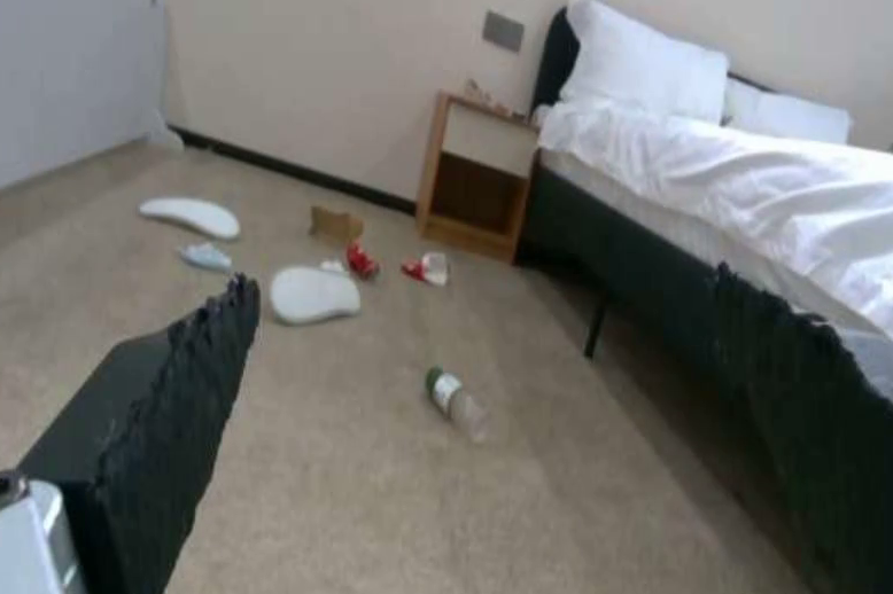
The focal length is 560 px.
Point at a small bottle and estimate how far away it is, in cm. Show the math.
Location: (449, 392)
Opposite edges: (428, 373), (484, 429)
Span in the image = √((484 - 428)² + (429 - 373)²) = 79 px
Physical span ≈ 16.0 cm
Depth = focal length · physical span / span in the image = 560 · 16.0 / 79 = 113.4 cm
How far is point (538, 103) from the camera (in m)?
2.544
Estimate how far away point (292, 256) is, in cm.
165.3
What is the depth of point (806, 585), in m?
1.011
